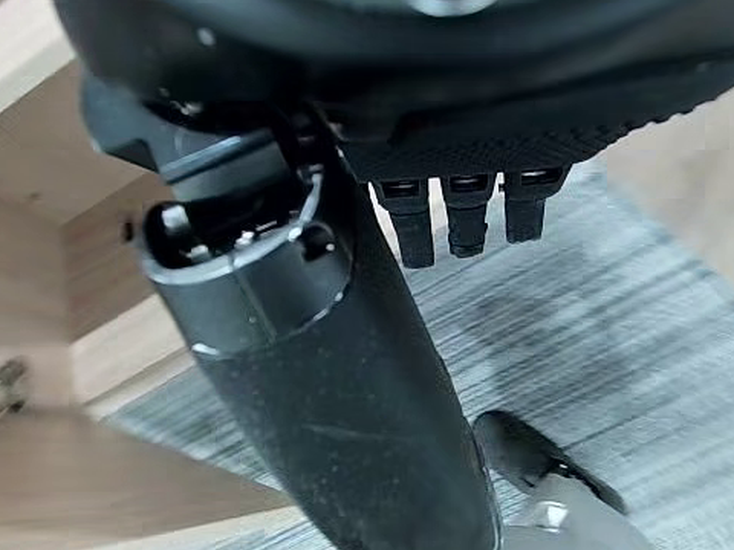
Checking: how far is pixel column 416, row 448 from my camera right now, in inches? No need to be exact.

3 in

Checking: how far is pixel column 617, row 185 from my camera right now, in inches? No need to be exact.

22 in

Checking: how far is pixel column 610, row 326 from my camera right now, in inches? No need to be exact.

21 in

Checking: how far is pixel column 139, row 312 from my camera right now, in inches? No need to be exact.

27 in

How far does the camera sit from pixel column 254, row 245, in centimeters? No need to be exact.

6 cm

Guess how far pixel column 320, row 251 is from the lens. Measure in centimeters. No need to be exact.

6 cm

